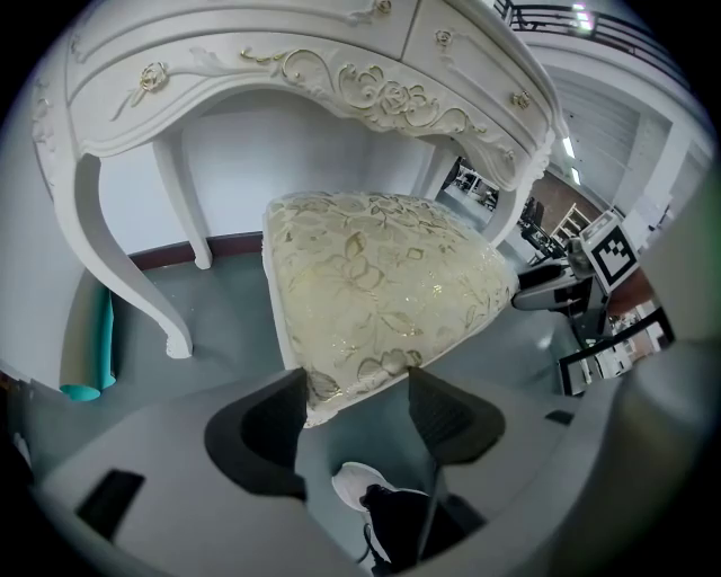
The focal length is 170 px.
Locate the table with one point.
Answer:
(338,79)

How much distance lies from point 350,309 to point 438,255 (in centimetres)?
9.3

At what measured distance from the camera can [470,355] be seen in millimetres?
634

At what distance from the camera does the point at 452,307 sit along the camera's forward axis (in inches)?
4.58

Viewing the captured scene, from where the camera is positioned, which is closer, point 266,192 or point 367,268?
point 367,268

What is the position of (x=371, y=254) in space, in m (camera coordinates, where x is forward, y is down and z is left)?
(0.122, -0.025, -0.009)

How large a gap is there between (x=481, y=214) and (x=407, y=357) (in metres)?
4.921

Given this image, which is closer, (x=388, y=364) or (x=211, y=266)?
(x=388, y=364)

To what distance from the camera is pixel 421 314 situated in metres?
0.108

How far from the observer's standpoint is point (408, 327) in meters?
0.103

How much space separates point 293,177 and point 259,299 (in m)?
0.453

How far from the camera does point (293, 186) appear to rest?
1.773 feet

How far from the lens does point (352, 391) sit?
0.085 m

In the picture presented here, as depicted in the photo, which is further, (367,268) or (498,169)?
(498,169)

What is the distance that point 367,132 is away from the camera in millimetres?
456

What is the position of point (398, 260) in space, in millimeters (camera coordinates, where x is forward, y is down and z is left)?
(124, -21, -30)

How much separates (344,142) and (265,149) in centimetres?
25.7

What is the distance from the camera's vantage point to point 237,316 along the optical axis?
0.514 metres
